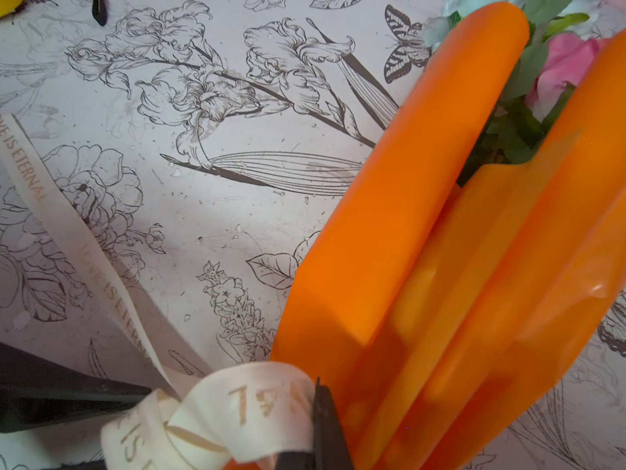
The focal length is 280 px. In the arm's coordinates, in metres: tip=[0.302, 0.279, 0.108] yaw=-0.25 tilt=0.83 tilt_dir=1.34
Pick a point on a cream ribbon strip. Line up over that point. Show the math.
Cream ribbon strip: pixel (242, 414)
Spot straight below the gripper: (311, 382)
Gap right in the image ~ -0.017 m
Gap up in the image ~ 0.001 m
Image right, in the arm's axes = (cos(yaw), sin(yaw)) = (cos(-0.25), sin(-0.25)) = (0.969, -0.247)
Image up, in the arm's axes = (-sin(yaw), cos(yaw)) = (0.247, 0.969)
Move = gap right * image right + gap up * image up = -0.017 * (0.969, -0.247) + 0.001 * (0.247, 0.969) = (-0.016, 0.005) m
New position = tip + move = (0.302, 0.279) + (-0.016, 0.005) = (0.286, 0.284) m
Distance to move = sqrt((-0.016)**2 + 0.005**2) = 0.017 m
Lined up before the move (within 0.02 m)? 0.017 < 0.02, so yes
